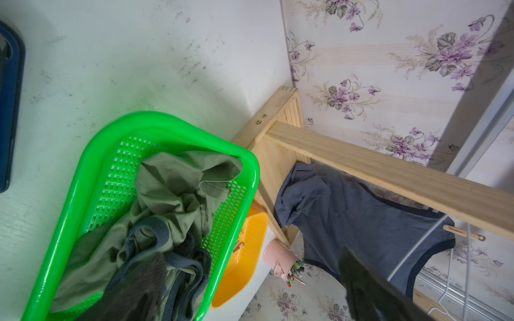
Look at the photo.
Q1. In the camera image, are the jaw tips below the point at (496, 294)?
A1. no

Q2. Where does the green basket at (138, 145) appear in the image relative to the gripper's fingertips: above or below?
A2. above

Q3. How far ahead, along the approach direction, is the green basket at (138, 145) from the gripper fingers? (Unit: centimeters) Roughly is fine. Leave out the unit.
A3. 19

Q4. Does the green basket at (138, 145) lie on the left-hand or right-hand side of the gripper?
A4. left

